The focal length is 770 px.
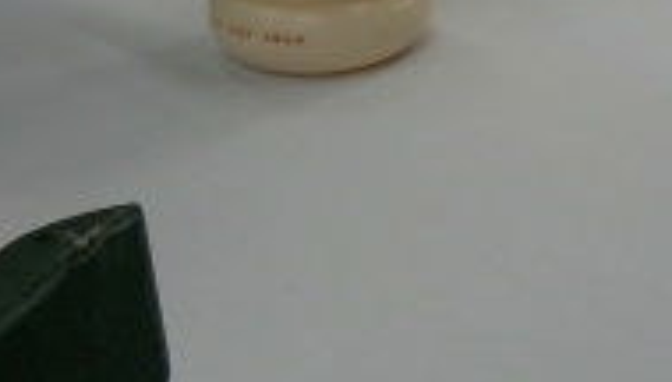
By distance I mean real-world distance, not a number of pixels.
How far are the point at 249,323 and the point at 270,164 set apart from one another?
0.088 m

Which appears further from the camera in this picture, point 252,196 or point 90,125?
point 90,125

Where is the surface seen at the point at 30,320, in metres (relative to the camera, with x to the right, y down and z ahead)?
(-0.026, 0.011, 0.072)

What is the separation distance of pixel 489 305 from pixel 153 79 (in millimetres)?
217

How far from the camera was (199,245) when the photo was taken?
0.829 feet

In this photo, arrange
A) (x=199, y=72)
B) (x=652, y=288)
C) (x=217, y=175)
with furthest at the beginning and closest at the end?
(x=199, y=72), (x=217, y=175), (x=652, y=288)

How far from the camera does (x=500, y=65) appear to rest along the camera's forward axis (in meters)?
0.346

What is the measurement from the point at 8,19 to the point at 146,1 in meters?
0.070

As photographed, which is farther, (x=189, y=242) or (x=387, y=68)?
(x=387, y=68)

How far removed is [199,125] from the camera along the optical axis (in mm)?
325

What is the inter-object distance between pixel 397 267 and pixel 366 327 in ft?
0.091

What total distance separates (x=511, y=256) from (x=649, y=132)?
0.094m

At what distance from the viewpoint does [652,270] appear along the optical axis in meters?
0.211

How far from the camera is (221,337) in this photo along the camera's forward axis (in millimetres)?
214

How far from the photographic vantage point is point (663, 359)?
0.181m

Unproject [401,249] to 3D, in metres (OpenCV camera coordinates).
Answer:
(0.021, 0.018, 0.237)

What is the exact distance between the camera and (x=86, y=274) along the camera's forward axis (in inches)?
3.18

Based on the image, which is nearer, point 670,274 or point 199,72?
point 670,274

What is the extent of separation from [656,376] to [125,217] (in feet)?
0.460

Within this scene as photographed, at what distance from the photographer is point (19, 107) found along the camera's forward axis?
0.358m

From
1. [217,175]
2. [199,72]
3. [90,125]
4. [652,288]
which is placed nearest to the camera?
[652,288]

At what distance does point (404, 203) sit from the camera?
259mm

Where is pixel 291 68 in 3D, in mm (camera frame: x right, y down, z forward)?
(-17, -53, 350)
